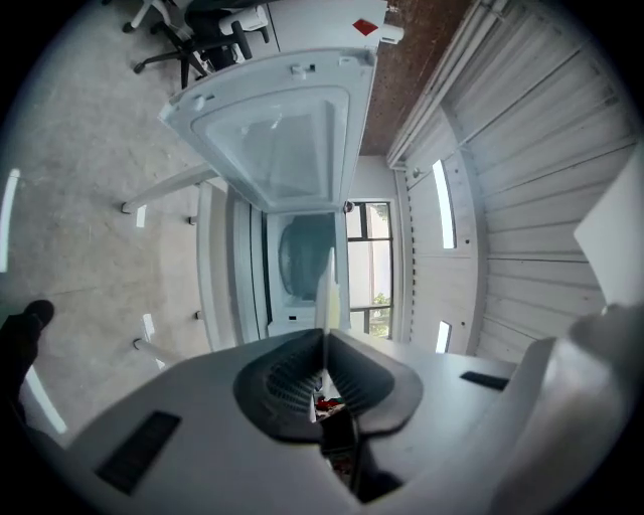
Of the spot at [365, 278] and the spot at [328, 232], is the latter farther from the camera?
No.
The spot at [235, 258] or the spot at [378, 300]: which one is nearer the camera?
The spot at [235, 258].
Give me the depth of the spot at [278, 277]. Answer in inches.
14.7 inches.
